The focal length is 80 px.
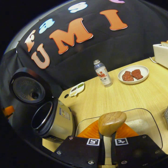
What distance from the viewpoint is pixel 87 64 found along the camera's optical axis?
0.72 meters

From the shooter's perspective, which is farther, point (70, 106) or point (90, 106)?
point (70, 106)

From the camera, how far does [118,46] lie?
1.775 ft

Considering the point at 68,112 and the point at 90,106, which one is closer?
the point at 68,112

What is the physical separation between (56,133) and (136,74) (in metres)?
0.55

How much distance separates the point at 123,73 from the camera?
1.579ft

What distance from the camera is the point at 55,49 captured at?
2.243 ft

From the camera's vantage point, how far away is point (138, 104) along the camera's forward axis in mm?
238

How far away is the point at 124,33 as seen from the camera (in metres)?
0.44

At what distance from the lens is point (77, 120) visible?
1.266ft

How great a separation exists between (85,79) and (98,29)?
59.7 cm

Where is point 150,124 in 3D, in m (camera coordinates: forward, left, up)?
(0.140, -0.205, -0.160)

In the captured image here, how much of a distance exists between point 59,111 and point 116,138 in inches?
11.43

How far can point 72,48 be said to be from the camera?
0.65 m

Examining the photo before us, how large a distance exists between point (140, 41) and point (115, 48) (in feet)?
0.87

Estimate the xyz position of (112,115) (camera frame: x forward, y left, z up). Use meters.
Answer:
(0.085, -0.034, -0.048)

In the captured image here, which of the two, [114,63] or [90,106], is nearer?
[90,106]
